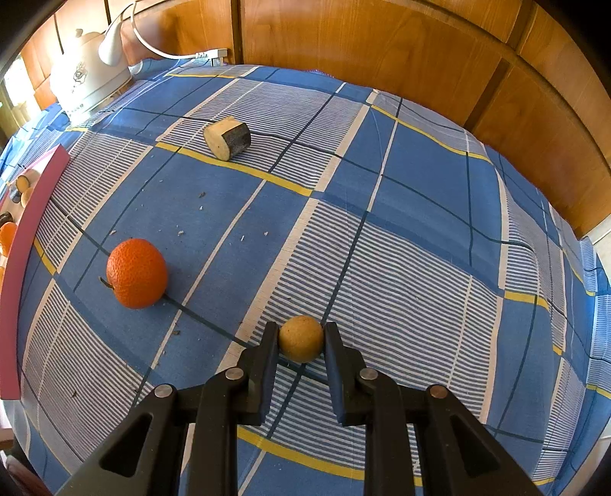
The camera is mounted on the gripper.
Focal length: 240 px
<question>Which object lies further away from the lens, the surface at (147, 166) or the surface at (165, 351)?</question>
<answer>The surface at (147, 166).</answer>
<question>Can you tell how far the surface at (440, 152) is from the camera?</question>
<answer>The depth is 19.8 cm.</answer>
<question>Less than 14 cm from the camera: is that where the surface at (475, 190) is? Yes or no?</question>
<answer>no</answer>
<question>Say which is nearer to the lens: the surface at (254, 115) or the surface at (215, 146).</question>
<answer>It's the surface at (215, 146).</answer>
